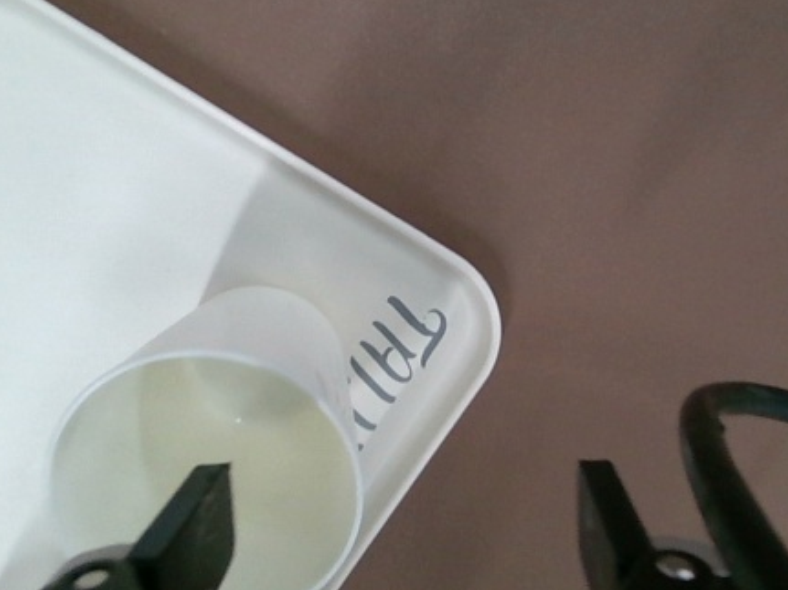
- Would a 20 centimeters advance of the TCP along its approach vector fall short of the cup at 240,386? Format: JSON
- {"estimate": false}
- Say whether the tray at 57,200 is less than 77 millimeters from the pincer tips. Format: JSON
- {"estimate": false}
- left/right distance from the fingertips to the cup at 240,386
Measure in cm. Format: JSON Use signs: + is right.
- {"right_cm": -6}
